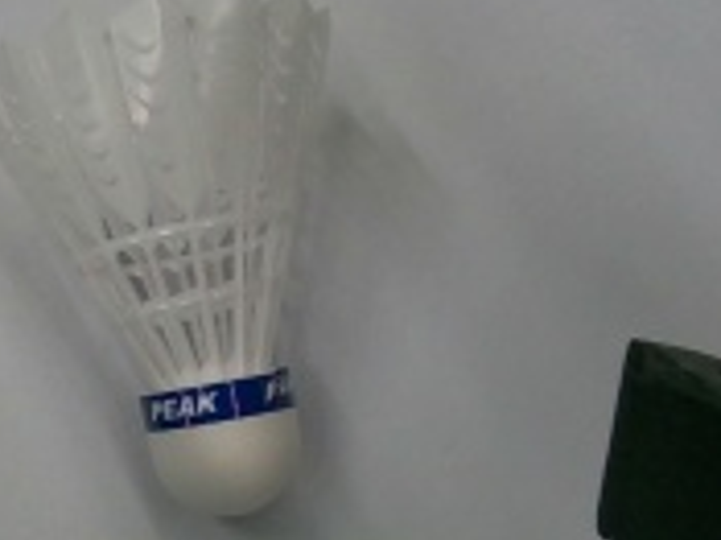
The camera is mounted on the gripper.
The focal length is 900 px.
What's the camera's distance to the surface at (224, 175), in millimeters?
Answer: Roughly 142 mm
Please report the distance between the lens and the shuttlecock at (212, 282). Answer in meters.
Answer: Roughly 0.142 m
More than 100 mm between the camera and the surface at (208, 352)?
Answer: Yes
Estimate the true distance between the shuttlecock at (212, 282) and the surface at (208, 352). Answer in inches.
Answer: Roughly 0.5 in
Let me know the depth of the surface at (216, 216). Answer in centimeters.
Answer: Roughly 14.1 cm
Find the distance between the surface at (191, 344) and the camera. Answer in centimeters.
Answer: Roughly 14.3 cm
